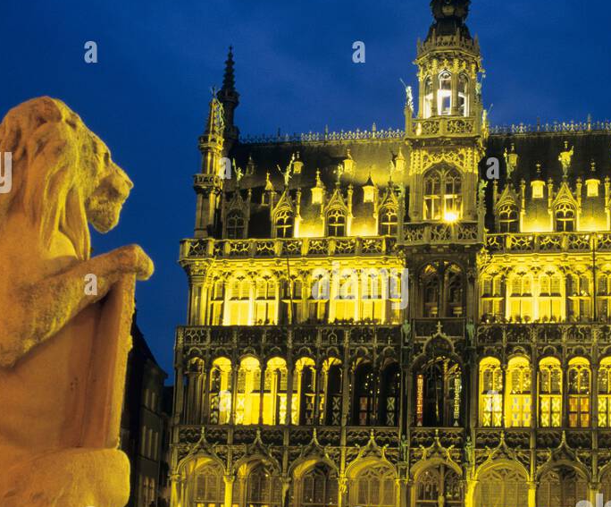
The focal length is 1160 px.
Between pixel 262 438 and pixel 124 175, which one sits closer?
pixel 124 175

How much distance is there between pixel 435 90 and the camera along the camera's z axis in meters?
62.1

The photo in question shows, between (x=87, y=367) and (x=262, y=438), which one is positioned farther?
(x=262, y=438)

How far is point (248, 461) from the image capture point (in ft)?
190

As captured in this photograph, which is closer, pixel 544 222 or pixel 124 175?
pixel 124 175

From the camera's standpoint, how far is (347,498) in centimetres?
5611

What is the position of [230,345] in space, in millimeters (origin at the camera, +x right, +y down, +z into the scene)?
(-3830, 4733, 59941)

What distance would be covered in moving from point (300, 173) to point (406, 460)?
19.0 m

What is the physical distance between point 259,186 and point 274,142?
12.5 ft

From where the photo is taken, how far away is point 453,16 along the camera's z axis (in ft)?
207

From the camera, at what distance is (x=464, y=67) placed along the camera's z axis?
204 ft

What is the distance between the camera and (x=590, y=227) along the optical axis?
5983 centimetres

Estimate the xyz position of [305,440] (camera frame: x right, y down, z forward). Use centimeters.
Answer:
(-3, 924, 5735)

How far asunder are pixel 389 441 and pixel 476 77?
19989mm

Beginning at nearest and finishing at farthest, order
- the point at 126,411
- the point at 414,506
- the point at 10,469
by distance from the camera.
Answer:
the point at 10,469, the point at 414,506, the point at 126,411

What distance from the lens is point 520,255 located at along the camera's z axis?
59.1 metres

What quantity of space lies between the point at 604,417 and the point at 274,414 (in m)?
16.4

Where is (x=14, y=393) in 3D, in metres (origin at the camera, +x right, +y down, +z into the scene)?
(-1.47, 0.71, 5.92)

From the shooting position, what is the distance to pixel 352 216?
63.4 metres

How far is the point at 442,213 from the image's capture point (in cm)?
5980

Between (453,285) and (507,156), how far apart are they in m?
9.02

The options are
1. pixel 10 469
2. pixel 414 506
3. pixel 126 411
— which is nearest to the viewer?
pixel 10 469

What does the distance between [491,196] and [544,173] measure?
3.17 meters
